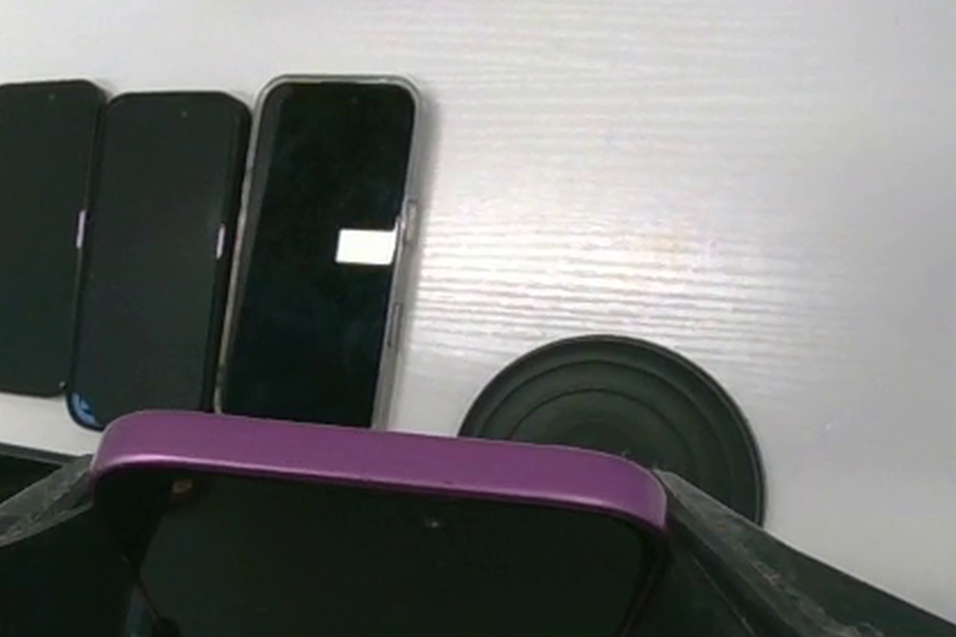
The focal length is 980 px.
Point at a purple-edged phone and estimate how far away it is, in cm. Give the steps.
Position in the image: (398, 579)
Edge pixels: (142, 589), (623, 634)
Size in the image = √((623 − 142)² + (634 − 589)²) = 483 px
Real size ≈ 6.7 cm
Depth = focal length × real size / size in the image = 980 × 6.7 / 483 = 13.6 cm
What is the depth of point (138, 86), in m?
0.446
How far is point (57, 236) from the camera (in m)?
0.446
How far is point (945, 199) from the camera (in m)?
0.325
